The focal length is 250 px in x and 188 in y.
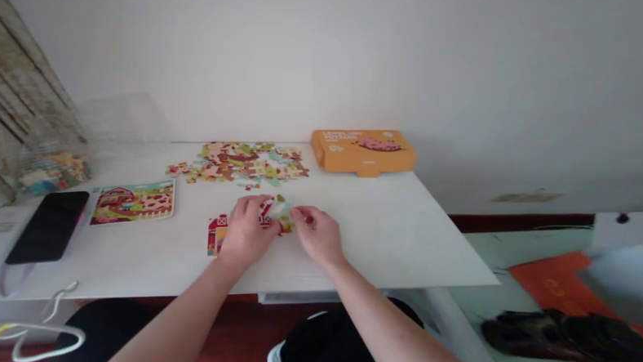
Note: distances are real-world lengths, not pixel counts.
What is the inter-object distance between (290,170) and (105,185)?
0.429 meters

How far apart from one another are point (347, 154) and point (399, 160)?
135 mm

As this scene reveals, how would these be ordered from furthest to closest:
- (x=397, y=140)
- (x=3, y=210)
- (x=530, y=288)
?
(x=530, y=288) → (x=397, y=140) → (x=3, y=210)

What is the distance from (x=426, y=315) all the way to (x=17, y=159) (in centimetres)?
110.2

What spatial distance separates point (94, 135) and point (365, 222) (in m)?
0.648

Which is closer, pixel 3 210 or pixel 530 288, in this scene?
pixel 3 210

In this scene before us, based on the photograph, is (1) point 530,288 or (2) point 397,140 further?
(1) point 530,288

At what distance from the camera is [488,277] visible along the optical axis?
1.818ft

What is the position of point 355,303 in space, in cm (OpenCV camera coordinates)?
(3.9, 21.6, 40.4)

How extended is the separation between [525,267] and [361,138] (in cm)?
62.7

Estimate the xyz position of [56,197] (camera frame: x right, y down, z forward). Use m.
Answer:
(-0.503, 0.050, 0.387)

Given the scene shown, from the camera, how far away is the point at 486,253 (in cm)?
94.3

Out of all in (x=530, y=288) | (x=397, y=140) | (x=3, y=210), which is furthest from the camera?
(x=530, y=288)

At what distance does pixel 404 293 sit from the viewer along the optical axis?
35.54 inches

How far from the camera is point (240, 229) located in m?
0.393

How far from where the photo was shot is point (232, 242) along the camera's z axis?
15.19 inches

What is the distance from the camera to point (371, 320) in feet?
1.258

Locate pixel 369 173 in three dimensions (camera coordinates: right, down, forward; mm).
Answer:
(110, -29, 676)

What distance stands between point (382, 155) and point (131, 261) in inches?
23.75

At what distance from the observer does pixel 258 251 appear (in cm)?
40.2

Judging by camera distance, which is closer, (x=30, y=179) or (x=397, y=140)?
(x=30, y=179)

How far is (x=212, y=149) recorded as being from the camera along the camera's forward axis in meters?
0.618

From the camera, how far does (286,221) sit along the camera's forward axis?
51.7cm
